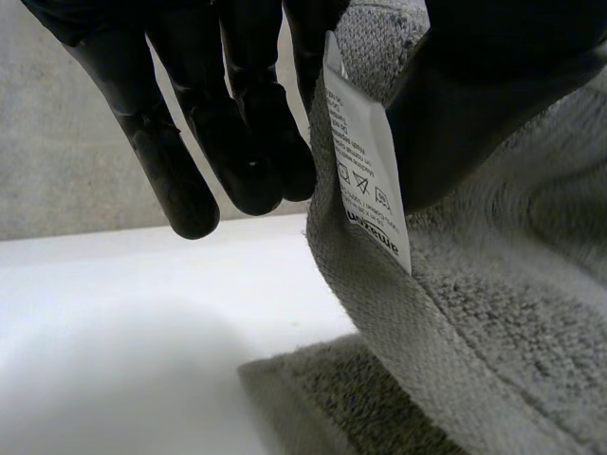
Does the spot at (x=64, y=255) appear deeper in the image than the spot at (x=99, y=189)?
No.
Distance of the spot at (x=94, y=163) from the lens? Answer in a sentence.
The depth of the spot at (x=94, y=163) is 49.1 cm.
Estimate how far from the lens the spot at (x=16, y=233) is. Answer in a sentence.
In this image, the depth of the spot at (x=16, y=233) is roughly 46.8 cm.
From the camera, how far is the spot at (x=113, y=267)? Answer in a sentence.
From where the picture was taken, the spot at (x=113, y=267) is about 36.8 cm away.
